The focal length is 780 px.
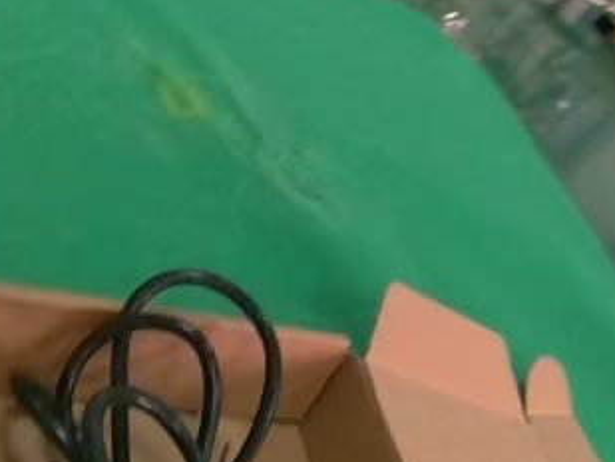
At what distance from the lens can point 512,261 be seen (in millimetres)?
615

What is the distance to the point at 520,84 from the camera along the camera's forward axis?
139.03 inches

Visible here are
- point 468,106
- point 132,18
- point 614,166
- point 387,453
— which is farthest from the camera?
point 614,166

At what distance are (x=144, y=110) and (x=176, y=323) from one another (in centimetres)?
23.4

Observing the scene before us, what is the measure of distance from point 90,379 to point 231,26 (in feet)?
1.27

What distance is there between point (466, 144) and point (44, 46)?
0.39 meters

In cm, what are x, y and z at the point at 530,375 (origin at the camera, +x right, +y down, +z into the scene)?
(14.1, 9.1, 50.1)

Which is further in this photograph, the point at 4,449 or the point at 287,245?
the point at 287,245

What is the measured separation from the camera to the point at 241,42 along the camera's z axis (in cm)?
61.9

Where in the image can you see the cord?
(154,433)

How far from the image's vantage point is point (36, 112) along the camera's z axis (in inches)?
17.07

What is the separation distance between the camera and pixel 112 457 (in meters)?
0.28

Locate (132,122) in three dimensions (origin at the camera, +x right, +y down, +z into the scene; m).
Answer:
(-0.107, -0.066, 0.472)

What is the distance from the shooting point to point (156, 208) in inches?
16.99

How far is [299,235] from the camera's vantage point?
0.48 m

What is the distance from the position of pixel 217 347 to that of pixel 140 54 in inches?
10.79

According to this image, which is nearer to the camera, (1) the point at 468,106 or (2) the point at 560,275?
(2) the point at 560,275

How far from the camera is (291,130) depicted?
1.859ft
